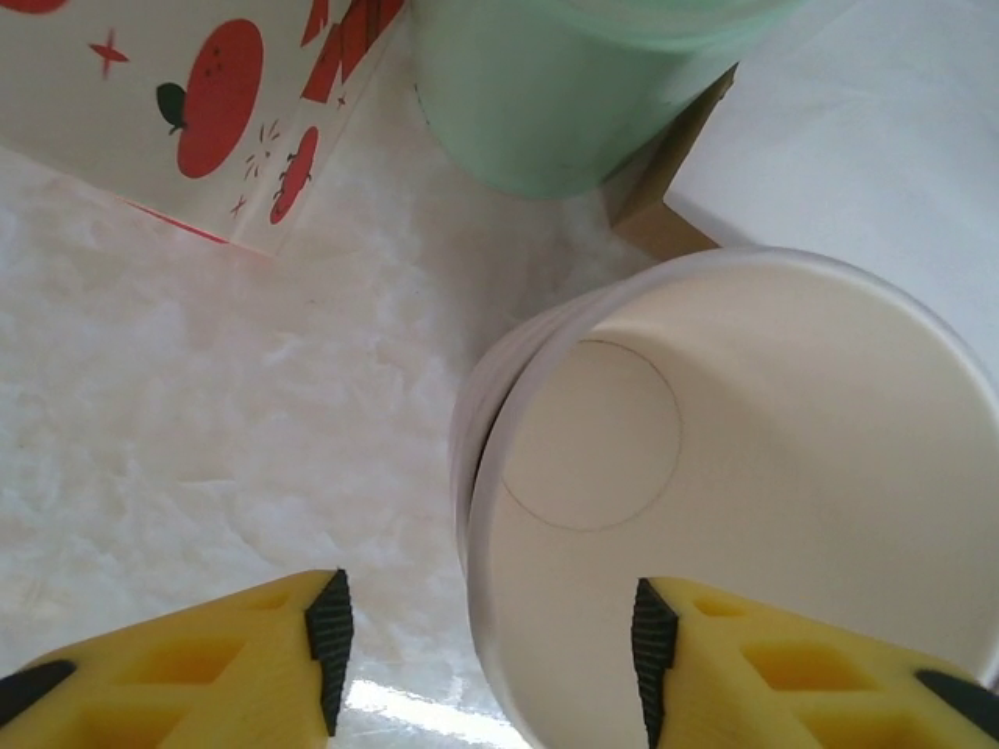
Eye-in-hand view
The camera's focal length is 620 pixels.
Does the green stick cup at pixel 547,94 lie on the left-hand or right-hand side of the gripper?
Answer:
The side of the gripper that the green stick cup at pixel 547,94 is on is the right.
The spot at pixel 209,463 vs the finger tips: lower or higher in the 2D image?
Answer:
The spot at pixel 209,463 is higher in the 2D image.
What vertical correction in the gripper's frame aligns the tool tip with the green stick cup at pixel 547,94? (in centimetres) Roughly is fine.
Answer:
The up/down move of the end effector in its own frame that lines it up with the green stick cup at pixel 547,94 is 7 cm up.
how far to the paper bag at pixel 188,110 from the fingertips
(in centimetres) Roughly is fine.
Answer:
Right now, the paper bag at pixel 188,110 is 12 cm from the gripper tips.
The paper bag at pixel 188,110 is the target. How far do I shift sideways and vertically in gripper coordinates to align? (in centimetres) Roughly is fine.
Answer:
Aligning the claw with the paper bag at pixel 188,110 in the gripper frame takes 7 cm left and 7 cm up.
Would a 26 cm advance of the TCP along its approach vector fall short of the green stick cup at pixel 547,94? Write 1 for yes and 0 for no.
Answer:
0
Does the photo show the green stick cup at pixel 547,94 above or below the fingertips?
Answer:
The green stick cup at pixel 547,94 appears above the fingertips in the photo.
